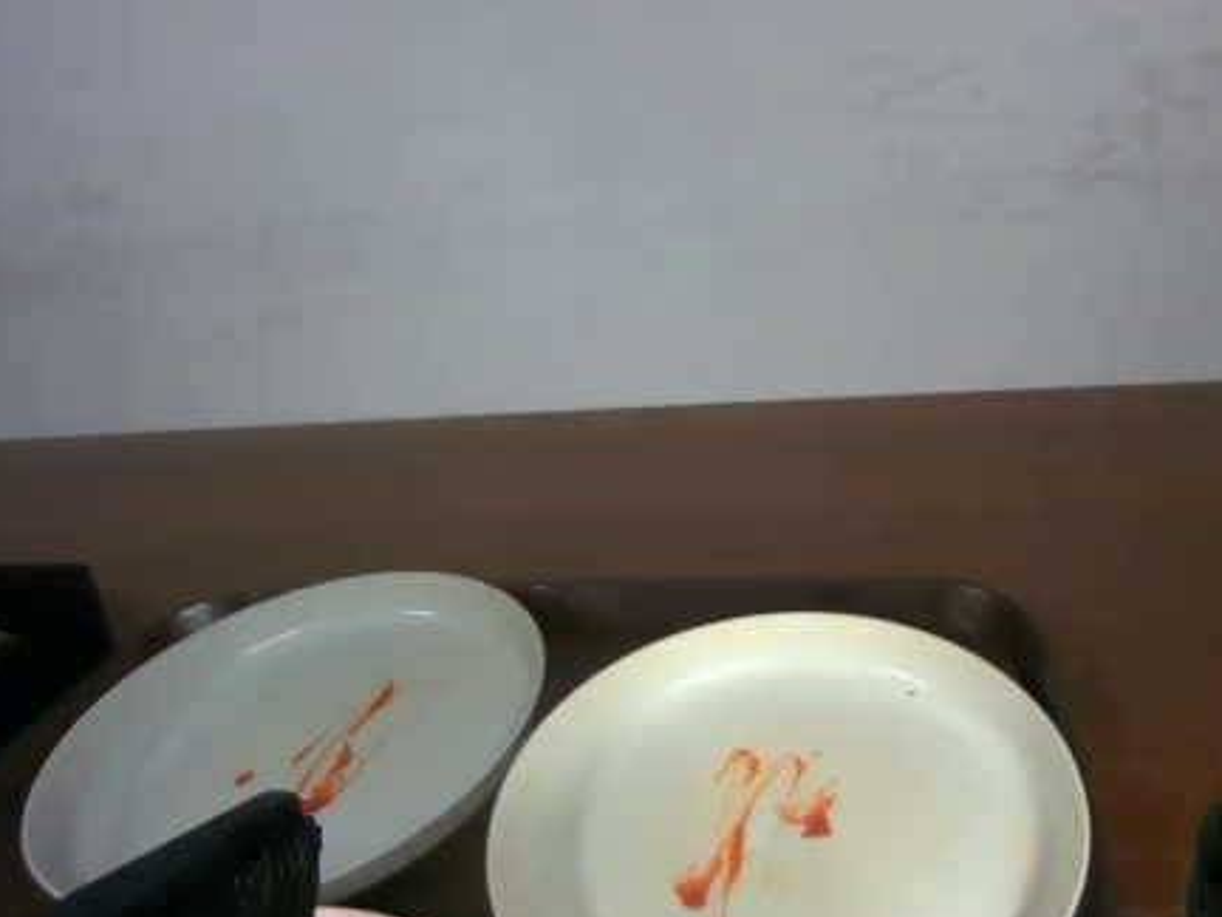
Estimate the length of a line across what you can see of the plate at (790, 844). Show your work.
Real span ≈ 18.6 cm
Edges: (493, 816), (1087, 816)
Span in pixels = 1087 - 493 = 594 px
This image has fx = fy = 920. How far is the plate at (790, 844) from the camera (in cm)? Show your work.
Distance = focal length · real span / span in pixels = 920 · 18.6 / 594 = 28.8 cm
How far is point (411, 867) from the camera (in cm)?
31.0
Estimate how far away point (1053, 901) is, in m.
0.26
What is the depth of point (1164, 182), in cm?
54.4
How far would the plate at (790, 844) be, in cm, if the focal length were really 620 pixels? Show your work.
Distance = focal length · real span / span in pixels = 620 · 18.6 / 594 = 19.4 cm
